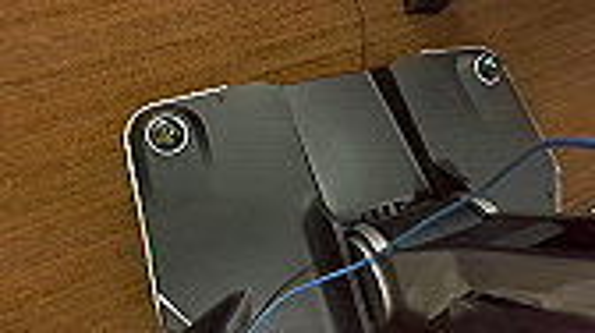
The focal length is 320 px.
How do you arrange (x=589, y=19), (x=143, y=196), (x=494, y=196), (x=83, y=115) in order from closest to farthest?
1. (x=143, y=196)
2. (x=494, y=196)
3. (x=83, y=115)
4. (x=589, y=19)

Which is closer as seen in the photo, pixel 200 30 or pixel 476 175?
pixel 476 175

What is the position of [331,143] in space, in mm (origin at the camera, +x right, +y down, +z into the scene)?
(53, -36, 504)

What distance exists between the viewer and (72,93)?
25.33 inches

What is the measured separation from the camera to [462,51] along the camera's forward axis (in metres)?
0.574

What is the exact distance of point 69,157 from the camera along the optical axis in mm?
607

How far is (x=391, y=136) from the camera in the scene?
0.526 m

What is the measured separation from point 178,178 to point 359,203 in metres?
0.253

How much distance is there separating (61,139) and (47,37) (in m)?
0.226

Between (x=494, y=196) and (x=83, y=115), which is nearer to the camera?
(x=494, y=196)

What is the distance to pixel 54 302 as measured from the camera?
0.588 metres

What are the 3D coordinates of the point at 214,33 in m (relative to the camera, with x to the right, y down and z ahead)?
(-0.193, -0.309, 0.744)

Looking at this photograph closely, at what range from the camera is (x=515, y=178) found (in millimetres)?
522

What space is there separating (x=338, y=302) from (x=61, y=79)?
679 mm

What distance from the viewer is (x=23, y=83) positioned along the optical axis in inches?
25.22

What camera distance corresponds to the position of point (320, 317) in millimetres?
389

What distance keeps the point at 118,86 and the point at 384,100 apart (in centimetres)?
54.0
